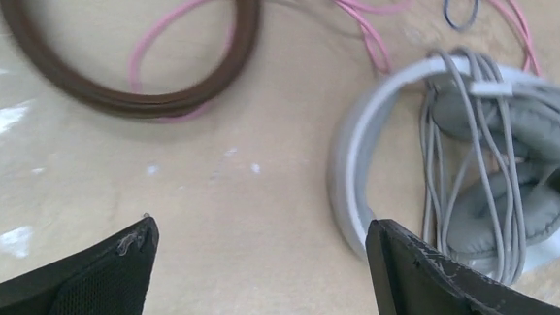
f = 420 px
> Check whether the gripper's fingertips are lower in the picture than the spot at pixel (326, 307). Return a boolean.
false
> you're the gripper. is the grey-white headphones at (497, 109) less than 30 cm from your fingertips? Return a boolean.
true
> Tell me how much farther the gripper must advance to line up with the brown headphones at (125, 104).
roughly 9.8 cm
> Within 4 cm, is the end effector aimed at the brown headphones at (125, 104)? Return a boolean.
false
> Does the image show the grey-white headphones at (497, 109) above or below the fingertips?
above
